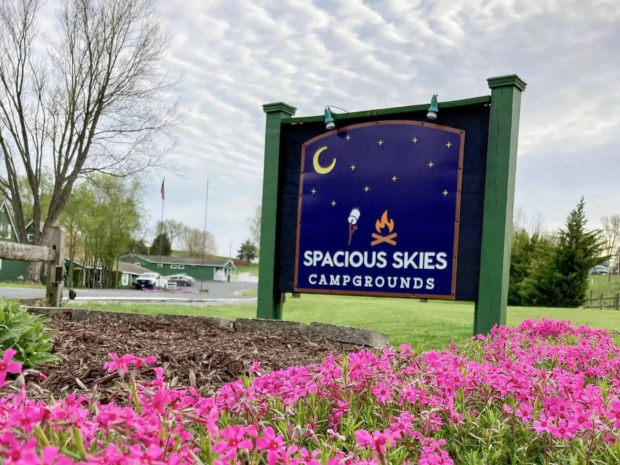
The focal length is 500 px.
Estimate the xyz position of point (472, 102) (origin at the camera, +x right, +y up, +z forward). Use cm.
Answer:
(179, 143, 550)

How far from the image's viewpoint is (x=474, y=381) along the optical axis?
7.68 feet

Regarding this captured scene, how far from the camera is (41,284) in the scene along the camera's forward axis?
89.6ft

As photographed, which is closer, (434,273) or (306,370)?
(306,370)

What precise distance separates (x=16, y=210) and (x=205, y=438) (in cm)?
2158

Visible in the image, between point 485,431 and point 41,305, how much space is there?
736 centimetres

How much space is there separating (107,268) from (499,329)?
39.7m

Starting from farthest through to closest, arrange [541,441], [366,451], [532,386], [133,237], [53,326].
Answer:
[133,237]
[53,326]
[532,386]
[541,441]
[366,451]

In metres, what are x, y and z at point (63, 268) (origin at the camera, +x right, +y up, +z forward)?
(-3.71, -0.54, 7.53)

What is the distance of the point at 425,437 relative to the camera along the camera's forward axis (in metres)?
1.91

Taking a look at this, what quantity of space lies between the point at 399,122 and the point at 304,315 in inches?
155

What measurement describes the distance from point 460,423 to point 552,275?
736 inches

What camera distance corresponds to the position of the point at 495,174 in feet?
17.5

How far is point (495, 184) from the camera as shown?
5.33 meters

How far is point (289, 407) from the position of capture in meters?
2.02

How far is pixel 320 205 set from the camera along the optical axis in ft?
20.5

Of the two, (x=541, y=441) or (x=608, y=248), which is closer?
(x=541, y=441)

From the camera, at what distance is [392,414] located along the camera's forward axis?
225 centimetres

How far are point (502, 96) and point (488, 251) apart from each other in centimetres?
166

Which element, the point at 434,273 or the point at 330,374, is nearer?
the point at 330,374

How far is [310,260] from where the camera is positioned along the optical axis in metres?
6.25

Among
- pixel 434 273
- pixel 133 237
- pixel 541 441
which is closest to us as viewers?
pixel 541 441

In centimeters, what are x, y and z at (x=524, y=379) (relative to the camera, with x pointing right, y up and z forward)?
(97, -67, 226)
